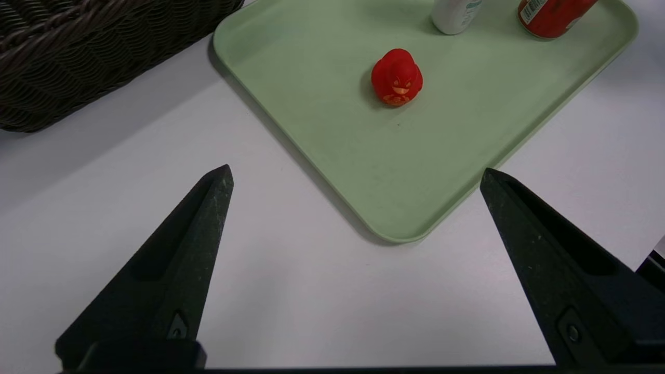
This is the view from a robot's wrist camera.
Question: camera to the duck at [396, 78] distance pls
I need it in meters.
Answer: Roughly 0.28m

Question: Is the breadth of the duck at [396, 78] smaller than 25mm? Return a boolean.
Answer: False

